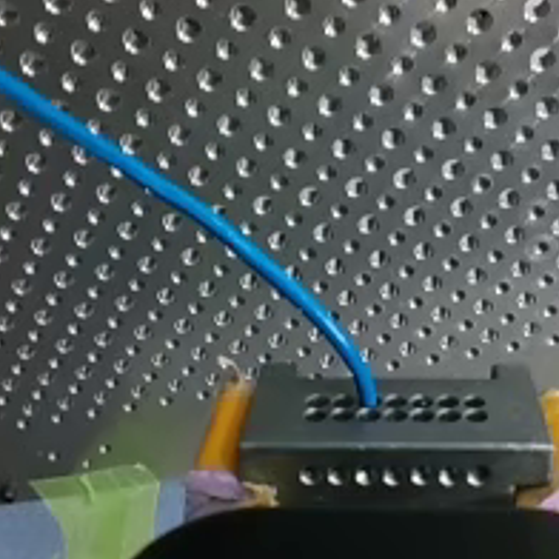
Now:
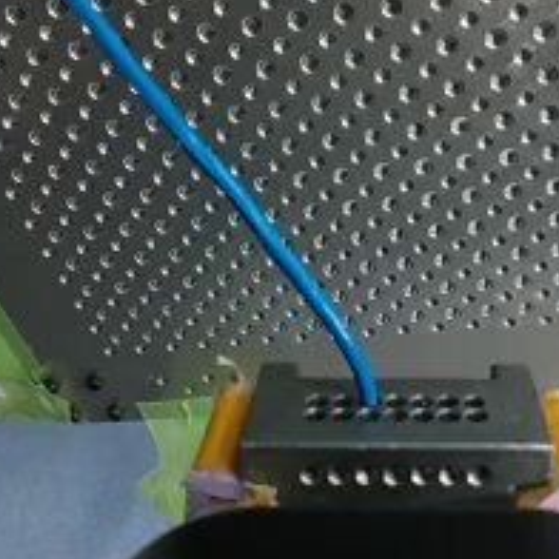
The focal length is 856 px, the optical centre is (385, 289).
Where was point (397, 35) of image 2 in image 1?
[308, 39]
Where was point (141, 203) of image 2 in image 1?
[34, 256]
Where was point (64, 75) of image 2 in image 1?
out of view
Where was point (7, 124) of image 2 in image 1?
out of view
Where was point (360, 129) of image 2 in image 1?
[279, 151]
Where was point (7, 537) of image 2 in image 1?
out of view
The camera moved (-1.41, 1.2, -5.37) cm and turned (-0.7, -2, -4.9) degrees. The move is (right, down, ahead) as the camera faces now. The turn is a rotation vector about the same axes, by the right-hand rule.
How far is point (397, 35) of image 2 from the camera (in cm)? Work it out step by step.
Match in image 1: (308, 39)
Lens distortion: small
Without the rotation = (308, 39) rotated by (0.7, 2, 4.9) degrees = (360, 24)
Disparity in x = 360 - 397 = -37 px
Pixels from centre = 360 - 385 = -25 px
Depth = (focal length * move right - pixels from centre * move ahead) / disparity = (856 * (-1.41) - (-25) * (-5.37)) / (-37) = (-1206.96 - 134.25) / (-37) = -1341.21 / (-37) = 36.2 cm
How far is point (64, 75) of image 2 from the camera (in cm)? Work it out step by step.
Match in image 1: out of view, so can't triangulate
Estimated depth ≈ 38.8 cm
